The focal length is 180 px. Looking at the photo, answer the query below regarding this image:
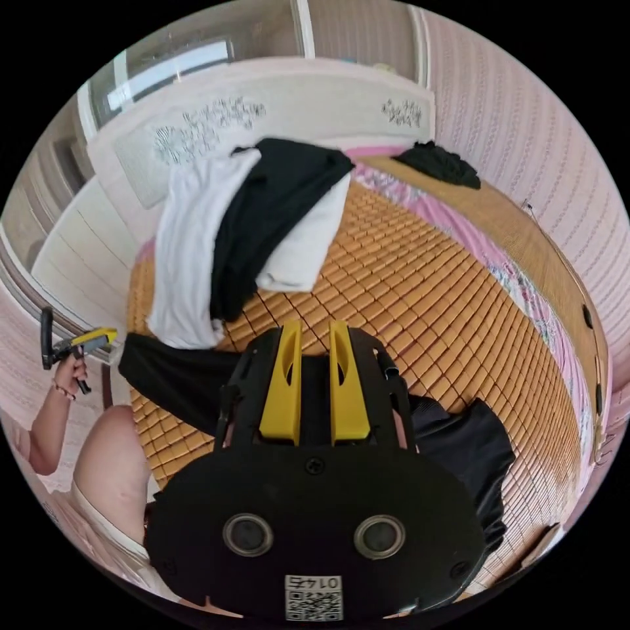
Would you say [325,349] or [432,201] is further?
[432,201]

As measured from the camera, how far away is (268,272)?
0.256 meters

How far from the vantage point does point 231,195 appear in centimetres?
16.9

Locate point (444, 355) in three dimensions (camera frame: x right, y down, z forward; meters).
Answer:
(0.208, 0.057, 0.251)

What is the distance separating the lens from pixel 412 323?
281 mm

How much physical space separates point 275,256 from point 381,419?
0.820ft

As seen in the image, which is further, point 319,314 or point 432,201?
point 432,201

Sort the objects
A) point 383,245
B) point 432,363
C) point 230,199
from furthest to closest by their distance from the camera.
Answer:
point 383,245, point 432,363, point 230,199

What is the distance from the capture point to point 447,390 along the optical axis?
8.98 inches

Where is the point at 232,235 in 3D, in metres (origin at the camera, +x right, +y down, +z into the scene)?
(-0.101, -0.102, 0.196)

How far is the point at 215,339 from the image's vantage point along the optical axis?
247 mm

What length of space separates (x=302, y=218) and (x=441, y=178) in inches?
31.24

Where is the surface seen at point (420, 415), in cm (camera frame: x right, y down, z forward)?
(13.9, 12.6, 20.2)

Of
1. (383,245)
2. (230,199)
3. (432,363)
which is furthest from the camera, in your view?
(383,245)

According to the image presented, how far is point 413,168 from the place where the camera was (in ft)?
1.956

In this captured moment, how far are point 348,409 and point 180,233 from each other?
11.61 inches

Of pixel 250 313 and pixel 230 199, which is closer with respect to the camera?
pixel 230 199

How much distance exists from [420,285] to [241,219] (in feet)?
1.049

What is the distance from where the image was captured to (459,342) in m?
0.258

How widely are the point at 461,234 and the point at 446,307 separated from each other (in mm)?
287

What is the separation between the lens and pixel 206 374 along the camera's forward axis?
0.257 meters

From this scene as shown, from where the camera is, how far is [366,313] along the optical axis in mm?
293

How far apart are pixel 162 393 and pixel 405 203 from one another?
0.750m
